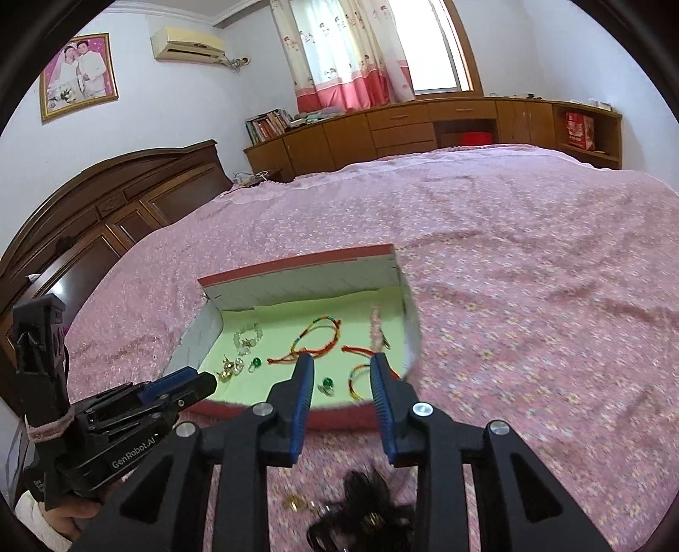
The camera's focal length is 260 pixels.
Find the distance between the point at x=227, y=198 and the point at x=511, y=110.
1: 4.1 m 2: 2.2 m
2: 2.2 m

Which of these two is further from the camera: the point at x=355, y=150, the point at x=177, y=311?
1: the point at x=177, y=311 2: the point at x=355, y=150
2: the point at x=355, y=150

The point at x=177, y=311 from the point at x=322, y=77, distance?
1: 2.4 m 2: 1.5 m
1: 2.4 m

